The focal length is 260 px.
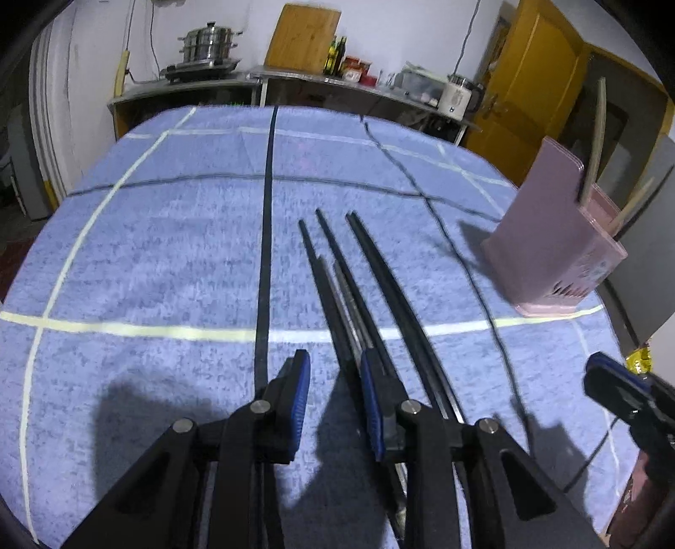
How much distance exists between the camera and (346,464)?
0.10m

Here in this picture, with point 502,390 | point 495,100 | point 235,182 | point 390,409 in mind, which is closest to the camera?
point 390,409

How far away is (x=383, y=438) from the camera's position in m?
0.07

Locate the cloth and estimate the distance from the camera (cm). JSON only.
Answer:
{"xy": [148, 254], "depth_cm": 14.2}

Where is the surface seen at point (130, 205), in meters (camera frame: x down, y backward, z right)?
(-0.074, -0.165, -0.176)

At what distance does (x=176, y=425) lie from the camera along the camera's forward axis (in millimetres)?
63

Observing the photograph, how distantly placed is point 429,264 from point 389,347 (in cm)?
8.6

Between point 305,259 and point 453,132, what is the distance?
4.775 ft

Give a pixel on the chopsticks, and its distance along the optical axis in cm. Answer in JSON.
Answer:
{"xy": [338, 275], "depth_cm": 16.8}

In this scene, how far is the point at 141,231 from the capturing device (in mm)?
152

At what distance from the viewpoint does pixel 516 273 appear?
0.20m

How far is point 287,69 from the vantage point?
3.147 ft

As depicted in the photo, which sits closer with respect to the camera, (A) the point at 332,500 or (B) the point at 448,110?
(A) the point at 332,500

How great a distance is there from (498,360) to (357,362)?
107 mm

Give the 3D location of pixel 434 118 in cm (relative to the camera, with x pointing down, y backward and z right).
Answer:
(-105.0, -125.4, 61.9)

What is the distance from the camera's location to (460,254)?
0.22m

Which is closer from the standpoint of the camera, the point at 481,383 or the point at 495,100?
the point at 481,383

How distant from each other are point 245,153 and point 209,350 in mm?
229

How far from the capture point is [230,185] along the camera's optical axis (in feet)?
0.68
